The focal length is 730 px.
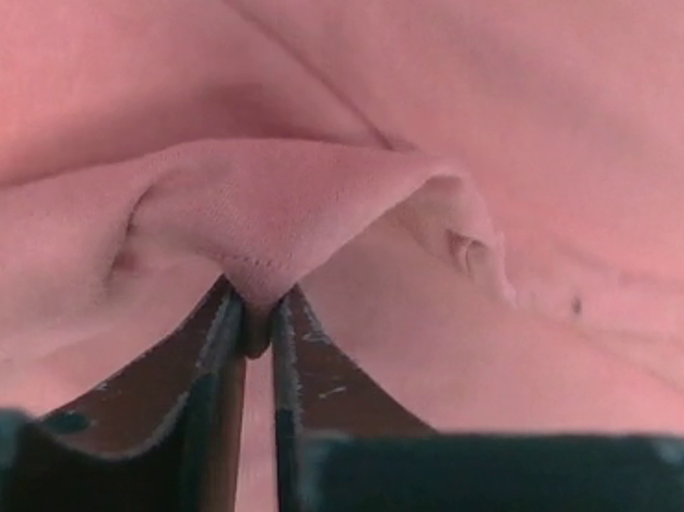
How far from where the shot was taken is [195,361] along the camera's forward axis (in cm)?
9.7

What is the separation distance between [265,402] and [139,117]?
0.355 ft

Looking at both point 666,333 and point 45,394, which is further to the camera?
point 666,333

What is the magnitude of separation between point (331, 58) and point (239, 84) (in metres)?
0.024

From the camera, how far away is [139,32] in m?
0.164

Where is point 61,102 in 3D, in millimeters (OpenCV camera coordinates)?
(-66, -36, 165)

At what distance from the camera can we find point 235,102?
0.578 ft

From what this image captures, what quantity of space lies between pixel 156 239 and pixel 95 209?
14 mm

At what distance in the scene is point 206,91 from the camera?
17.3 cm

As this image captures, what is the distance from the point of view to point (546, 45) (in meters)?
0.193

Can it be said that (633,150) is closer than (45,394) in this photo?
No

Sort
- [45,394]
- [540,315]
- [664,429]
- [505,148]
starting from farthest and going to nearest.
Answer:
[664,429] → [540,315] → [505,148] → [45,394]

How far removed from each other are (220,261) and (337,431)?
125 mm

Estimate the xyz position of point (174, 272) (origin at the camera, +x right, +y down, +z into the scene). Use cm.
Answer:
(-4.0, 0.4, 17.1)

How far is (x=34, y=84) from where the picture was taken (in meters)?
0.162

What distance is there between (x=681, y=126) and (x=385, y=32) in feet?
0.313

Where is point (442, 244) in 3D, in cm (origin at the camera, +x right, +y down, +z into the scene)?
(2.7, -0.3, 19.8)

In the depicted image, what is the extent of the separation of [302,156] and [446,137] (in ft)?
0.178

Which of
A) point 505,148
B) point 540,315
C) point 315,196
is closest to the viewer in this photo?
point 315,196

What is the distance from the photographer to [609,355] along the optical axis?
239mm

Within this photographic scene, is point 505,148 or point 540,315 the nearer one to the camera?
point 505,148

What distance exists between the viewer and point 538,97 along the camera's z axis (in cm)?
19.8

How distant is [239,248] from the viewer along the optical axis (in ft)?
0.514
